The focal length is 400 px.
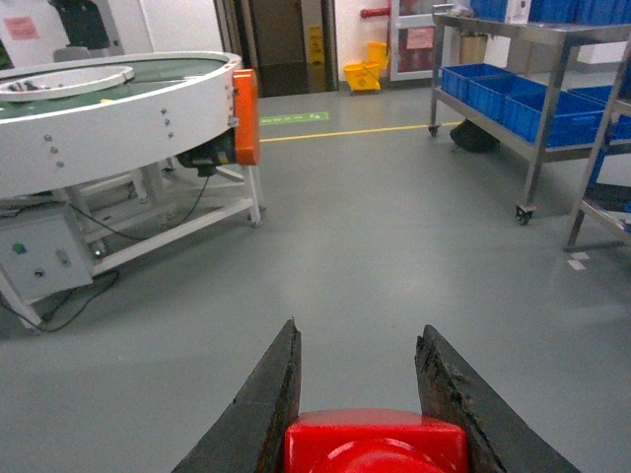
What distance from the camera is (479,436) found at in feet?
0.22

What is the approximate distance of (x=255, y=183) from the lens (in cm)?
233.7

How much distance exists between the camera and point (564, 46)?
1.59 m

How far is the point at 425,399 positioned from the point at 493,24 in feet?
8.38

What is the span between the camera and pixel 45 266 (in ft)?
4.94

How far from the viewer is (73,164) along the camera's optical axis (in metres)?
1.33

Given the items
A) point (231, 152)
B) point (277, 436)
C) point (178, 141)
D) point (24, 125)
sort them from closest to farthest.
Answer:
point (277, 436), point (24, 125), point (178, 141), point (231, 152)

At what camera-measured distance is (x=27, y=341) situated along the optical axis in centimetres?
159.7

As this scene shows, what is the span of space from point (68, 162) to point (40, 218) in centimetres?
27.7

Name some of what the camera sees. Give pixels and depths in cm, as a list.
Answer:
- red block [375, 444]: 7.0 cm

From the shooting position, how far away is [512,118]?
6.906 feet

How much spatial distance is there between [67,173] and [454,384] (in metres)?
1.56

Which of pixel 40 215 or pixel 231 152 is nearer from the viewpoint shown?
pixel 40 215

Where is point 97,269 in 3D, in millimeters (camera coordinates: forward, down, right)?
(1691, 100, -966)

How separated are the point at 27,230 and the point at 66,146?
375 mm

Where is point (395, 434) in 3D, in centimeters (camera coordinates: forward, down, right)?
(7.3, 3.5, 1.4)

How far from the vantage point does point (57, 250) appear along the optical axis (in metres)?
1.50

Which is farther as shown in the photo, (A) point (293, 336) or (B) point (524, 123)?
(B) point (524, 123)
